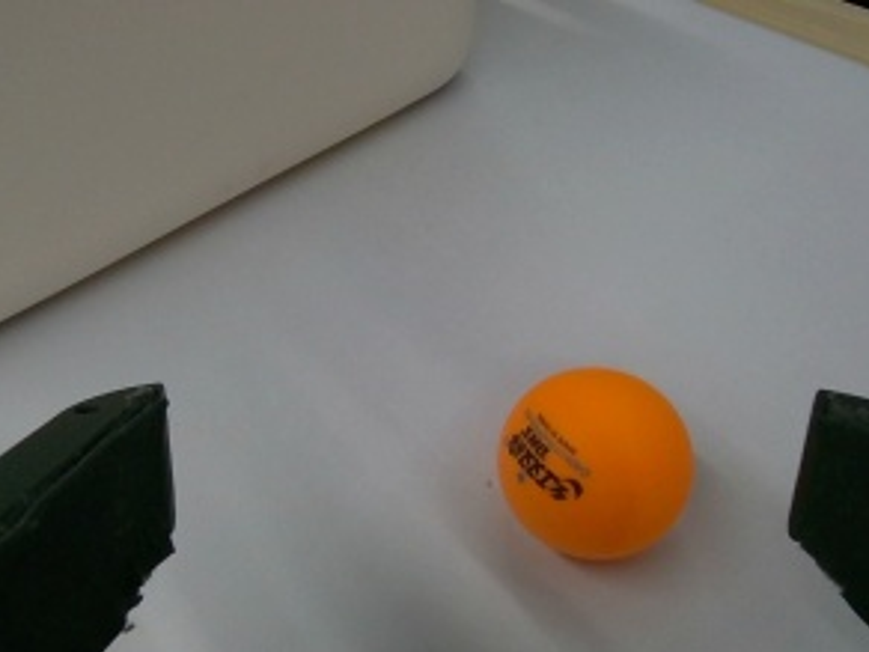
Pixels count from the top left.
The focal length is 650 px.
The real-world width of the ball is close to 0.038 meters.
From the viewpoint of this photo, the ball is 0.121 meters away.
